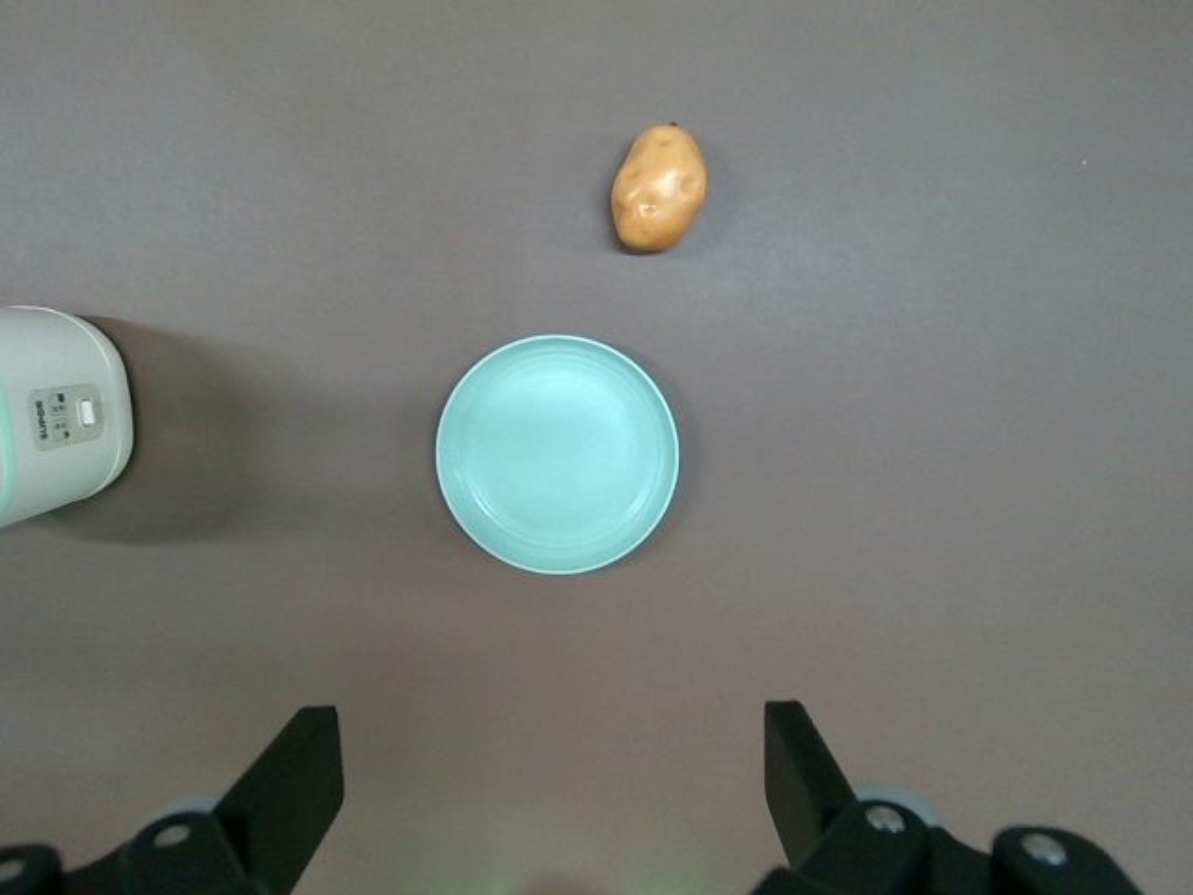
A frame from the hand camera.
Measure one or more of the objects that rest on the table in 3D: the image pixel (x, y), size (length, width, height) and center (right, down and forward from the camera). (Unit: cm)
1. turquoise plate: [556, 454], [19.2, 19.2, 1.9], [-3.1, 0.7, 59.6] cm

